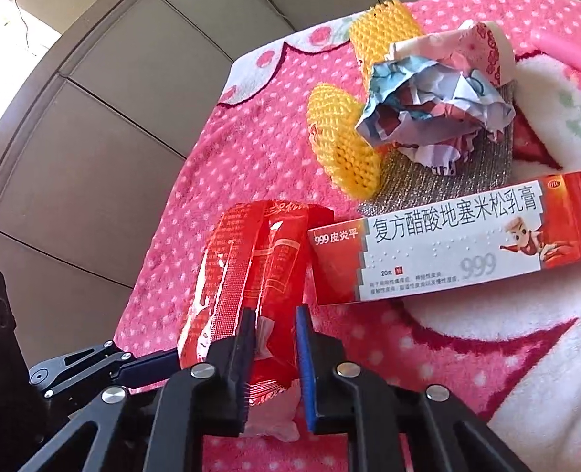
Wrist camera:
I wonder if the spot at pixel [361, 182] is further away from the camera than the spot at pixel [381, 138]. (Y/N)
Y.
What's the camera depth reading for the spot at pixel [329, 78]?
Approx. 24.9 cm.
Distance from the spot at pixel [414, 353] to the spot at pixel [417, 108]?
Approx. 11.6 cm.
Which object lies further away from the lens, the spot at pixel [347, 308] or the spot at pixel [414, 353]?
The spot at pixel [347, 308].
How far away from the viewer does the spot at pixel [44, 93] sit?
Approx. 40.3 cm.
the depth at the spot at pixel [417, 108]?
Approx. 11.5 cm.
Straight-line distance, the spot at pixel [381, 138] to the spot at pixel [361, 182]?
Approx. 3.9 cm.
